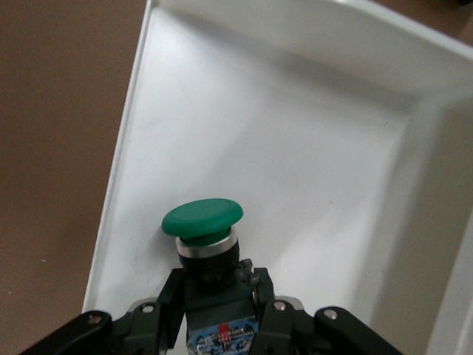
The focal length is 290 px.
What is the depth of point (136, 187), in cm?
15.2
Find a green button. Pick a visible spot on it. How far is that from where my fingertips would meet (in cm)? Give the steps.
Where the fingertips would meet: at (219, 282), depth ~ 16.4 cm
Green button: at (202, 222), depth ~ 12.5 cm
Forward = object depth - fingertip depth = 12.5 - 16.4 = -3.9 cm
Right of the fingertips ~ -0.5 cm
Down from the fingertips ~ -4.1 cm
Straight-line distance = sqrt(forward**2 + right**2 + down**2) = sqrt((-3.9)**2 + (-0.5)**2 + (-4.1)**2) = 5.7 cm
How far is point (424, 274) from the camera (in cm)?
17.2
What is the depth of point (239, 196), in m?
0.169
